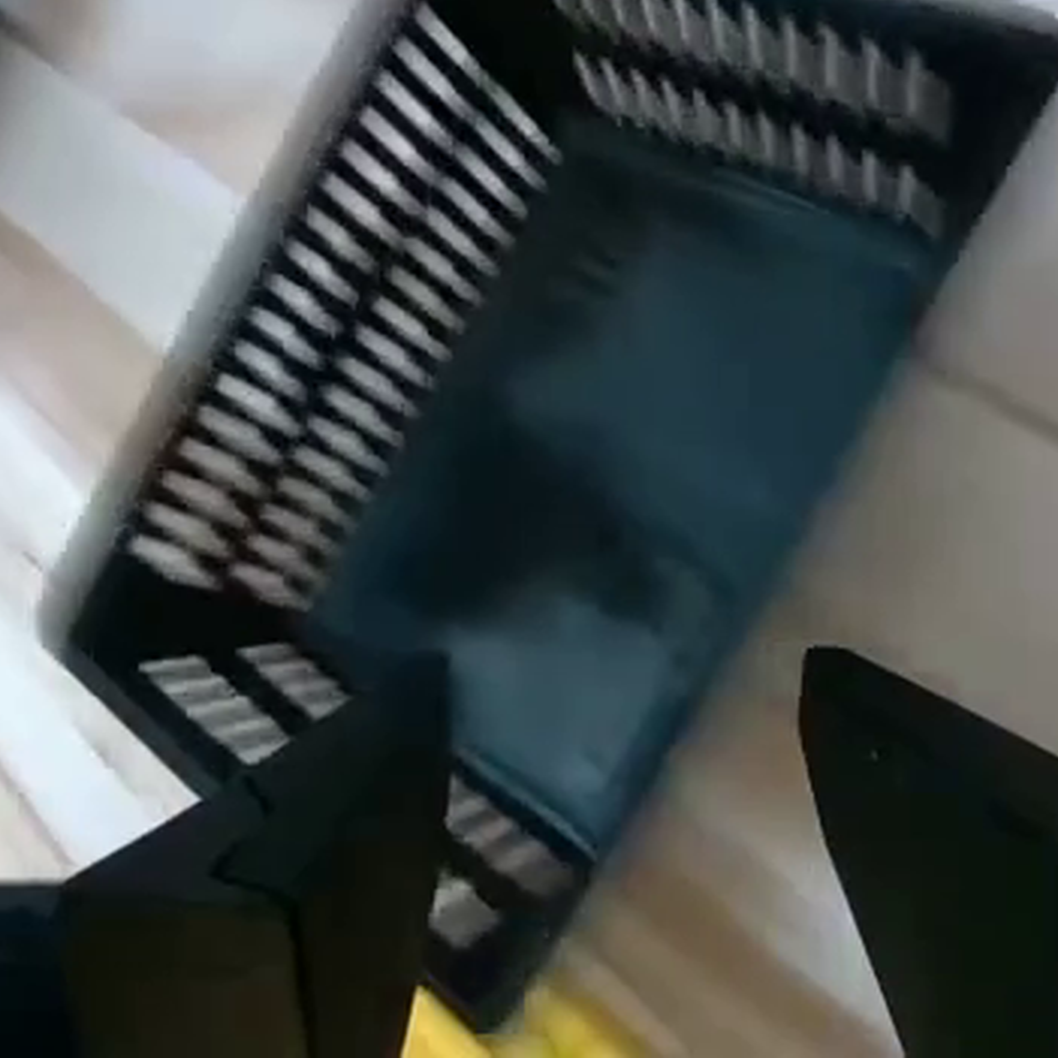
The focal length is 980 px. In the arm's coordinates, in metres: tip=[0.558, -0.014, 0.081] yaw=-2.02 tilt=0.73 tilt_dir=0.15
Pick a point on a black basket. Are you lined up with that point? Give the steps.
Black basket: at (595, 254)
Spot straight below the gripper: (784, 719)
Error right in the image ≈ -0.032 m
Error up in the image ≈ 0.098 m
Image right, in the arm's axes = (cos(yaw), sin(yaw)) = (cos(-2.02), sin(-2.02)) = (-0.434, -0.901)
Image up, in the arm's axes = (-sin(yaw), cos(yaw)) = (0.901, -0.434)
Move = error right × image right + error up × image up = -0.032 × (-0.434, -0.901) + 0.098 × (0.901, -0.434) = (0.102, -0.014) m
New position = tip + move = (0.558, -0.014) + (0.102, -0.014) = (0.660, -0.028) m
Distance to move = √(0.102² + (-0.014)²) = 0.103 m
Lined up (within 0.02 m)? 0.103 ≥ 0.02, so no
